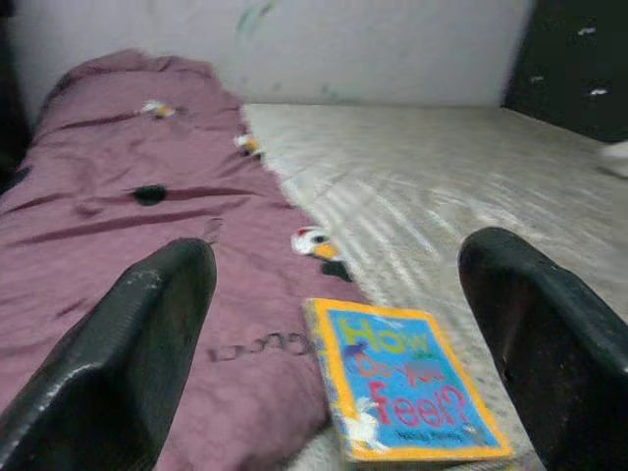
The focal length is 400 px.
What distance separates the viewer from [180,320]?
0.08m

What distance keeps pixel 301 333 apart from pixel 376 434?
0.12 meters

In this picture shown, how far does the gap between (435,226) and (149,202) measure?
0.49 metres

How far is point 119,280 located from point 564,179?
1.17 m

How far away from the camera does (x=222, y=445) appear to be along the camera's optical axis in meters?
0.27

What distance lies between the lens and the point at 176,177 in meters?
0.75

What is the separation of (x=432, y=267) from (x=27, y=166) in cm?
76.5

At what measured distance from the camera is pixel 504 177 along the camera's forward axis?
0.99 metres

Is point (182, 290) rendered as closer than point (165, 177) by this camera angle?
Yes

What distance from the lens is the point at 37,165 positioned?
75.2 centimetres

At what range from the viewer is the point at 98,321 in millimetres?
63

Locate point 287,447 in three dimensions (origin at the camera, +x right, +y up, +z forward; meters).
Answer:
(-0.023, -0.168, 0.312)

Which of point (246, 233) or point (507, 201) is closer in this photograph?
point (246, 233)

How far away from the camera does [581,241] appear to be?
72.3cm

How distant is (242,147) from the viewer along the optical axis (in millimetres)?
906

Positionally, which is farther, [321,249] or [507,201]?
[507,201]

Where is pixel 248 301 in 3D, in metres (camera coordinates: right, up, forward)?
(-0.075, -0.075, 0.446)
